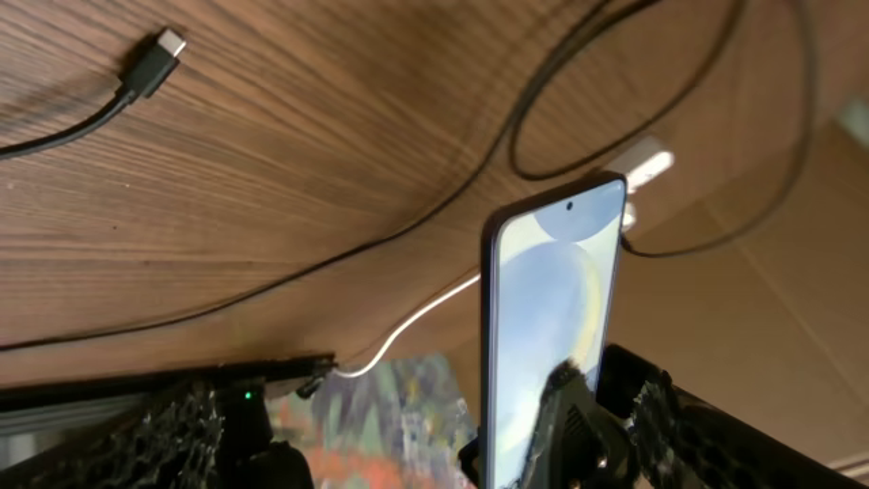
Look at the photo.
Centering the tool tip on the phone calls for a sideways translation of 4.0 centimeters right.
